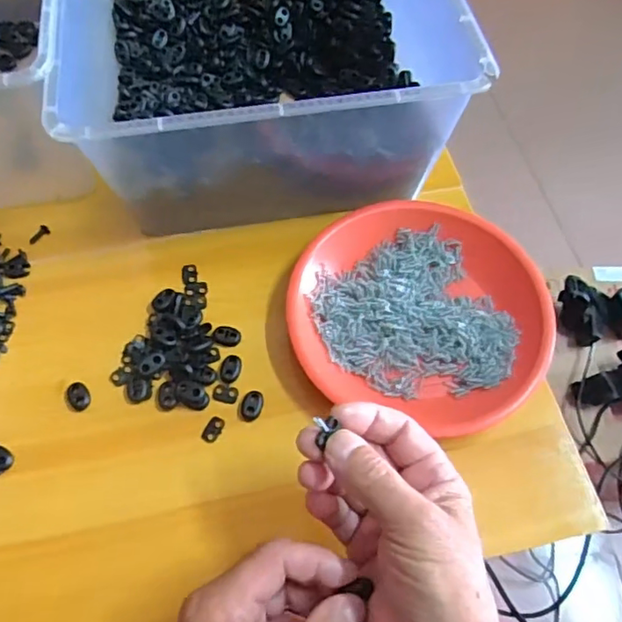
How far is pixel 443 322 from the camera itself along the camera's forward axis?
1.437 ft

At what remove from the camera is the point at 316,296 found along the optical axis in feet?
1.461

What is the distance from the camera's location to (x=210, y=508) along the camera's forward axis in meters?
0.391

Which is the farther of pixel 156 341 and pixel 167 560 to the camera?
pixel 156 341

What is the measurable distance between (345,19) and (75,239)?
1.098ft

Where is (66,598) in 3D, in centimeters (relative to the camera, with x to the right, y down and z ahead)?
(-15.3, 18.0, 35.8)

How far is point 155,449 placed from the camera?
0.404 meters

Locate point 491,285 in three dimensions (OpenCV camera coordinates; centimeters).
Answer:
(14.5, -2.1, 45.9)

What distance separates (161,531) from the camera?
0.382m

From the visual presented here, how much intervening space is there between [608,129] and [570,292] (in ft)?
4.079

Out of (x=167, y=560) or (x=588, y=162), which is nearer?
(x=167, y=560)

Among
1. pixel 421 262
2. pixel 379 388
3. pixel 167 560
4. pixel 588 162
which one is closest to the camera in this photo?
pixel 167 560

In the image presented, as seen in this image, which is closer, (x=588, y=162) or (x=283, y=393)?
(x=283, y=393)

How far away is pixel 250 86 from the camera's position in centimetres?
55.7

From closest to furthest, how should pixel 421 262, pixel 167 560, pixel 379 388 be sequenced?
1. pixel 167 560
2. pixel 379 388
3. pixel 421 262

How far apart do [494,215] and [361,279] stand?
92.3cm

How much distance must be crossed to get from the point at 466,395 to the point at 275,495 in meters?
0.154

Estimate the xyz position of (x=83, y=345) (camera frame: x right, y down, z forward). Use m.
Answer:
(-0.176, 0.027, 0.444)

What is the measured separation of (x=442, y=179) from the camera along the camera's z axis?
523mm

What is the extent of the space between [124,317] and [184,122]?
0.166m

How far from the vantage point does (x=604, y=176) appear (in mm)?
1772

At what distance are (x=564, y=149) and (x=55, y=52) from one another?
1.758 m

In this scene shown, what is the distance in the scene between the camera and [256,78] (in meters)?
0.560
